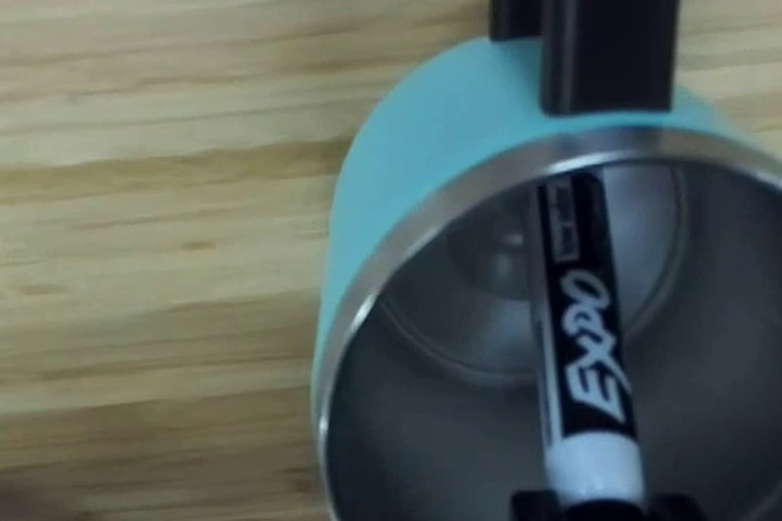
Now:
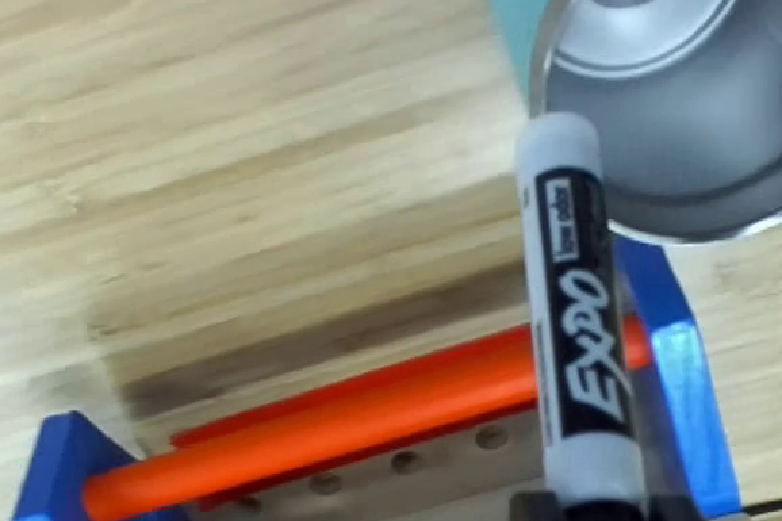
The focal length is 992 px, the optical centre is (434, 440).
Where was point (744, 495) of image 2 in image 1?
out of view
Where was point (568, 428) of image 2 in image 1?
moved
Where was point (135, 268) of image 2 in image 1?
[14, 289]
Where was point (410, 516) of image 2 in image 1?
out of view
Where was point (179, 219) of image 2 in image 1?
[100, 224]
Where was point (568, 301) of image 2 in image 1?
moved
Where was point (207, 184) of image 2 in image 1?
[157, 178]
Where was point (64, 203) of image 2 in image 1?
out of view
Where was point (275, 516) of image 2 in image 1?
out of view
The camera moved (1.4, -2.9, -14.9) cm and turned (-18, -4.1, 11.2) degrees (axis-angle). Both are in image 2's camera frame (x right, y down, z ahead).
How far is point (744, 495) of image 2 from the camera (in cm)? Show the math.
Match in image 1: out of view, so can't triangulate
Estimated depth ≈ 51.0 cm
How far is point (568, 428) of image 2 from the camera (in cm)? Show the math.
Match in image 1: it moved, so can't triangulate
Estimated depth ≈ 16.7 cm
